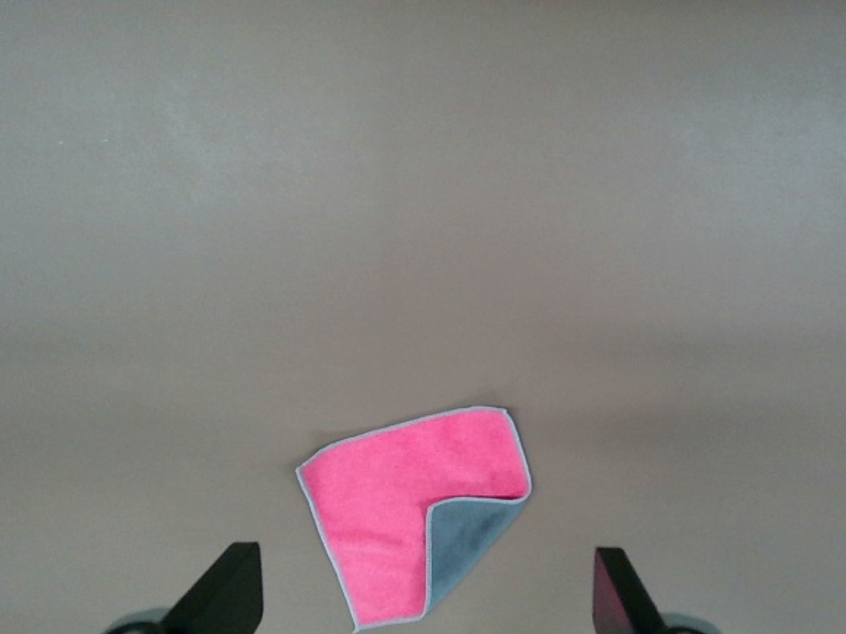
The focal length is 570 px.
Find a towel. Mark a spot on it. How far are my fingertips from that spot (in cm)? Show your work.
Where the fingertips would meet: at (433, 557), depth ≈ 16.4 cm
Towel: at (385, 510), depth ≈ 62.5 cm
Forward = object depth - fingertip depth = 62.5 - 16.4 = 46.1 cm
Right of the fingertips ≈ -8.3 cm
Down from the fingertips ≈ 11.6 cm
Total distance = √(forward² + right² + down²) = √(46.1² + (-8.3)² + 11.6²) = 48.3 cm
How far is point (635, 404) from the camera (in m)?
0.607
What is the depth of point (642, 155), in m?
0.547
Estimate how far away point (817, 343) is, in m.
0.598
